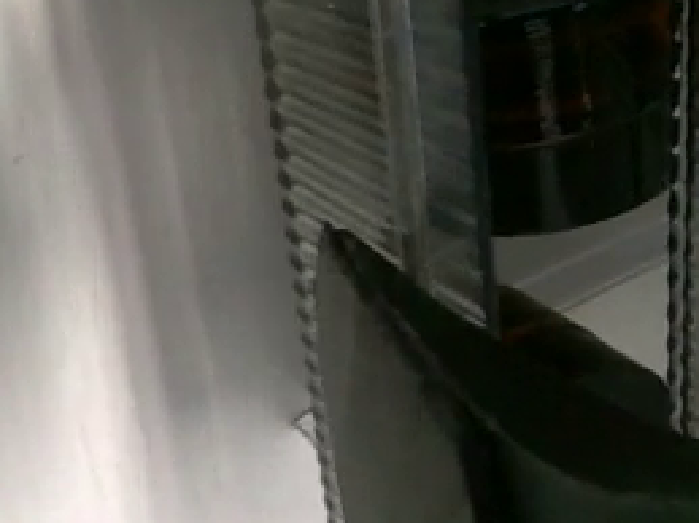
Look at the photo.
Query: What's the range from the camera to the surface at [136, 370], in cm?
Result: 23.6 cm
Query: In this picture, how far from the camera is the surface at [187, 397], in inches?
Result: 9.7 in
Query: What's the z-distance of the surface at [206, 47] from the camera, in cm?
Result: 21.5 cm
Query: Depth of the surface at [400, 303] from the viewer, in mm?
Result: 116 mm
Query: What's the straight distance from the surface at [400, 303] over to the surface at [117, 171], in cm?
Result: 11.4 cm
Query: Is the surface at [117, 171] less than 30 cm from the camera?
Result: yes
